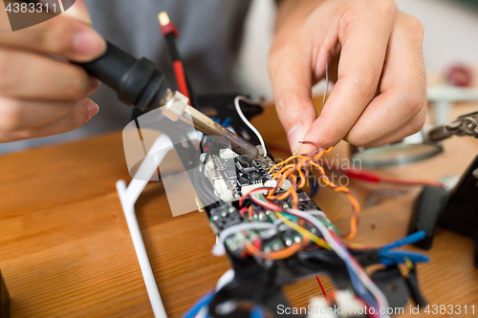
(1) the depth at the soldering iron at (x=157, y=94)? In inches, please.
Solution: 7.6 in
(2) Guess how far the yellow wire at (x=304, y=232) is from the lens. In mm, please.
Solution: 176 mm
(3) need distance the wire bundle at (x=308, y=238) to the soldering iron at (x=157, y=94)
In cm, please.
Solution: 10.2 cm
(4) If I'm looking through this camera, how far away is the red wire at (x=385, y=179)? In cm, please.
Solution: 31.5 cm
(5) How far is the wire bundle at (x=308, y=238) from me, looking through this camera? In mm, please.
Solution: 175 mm
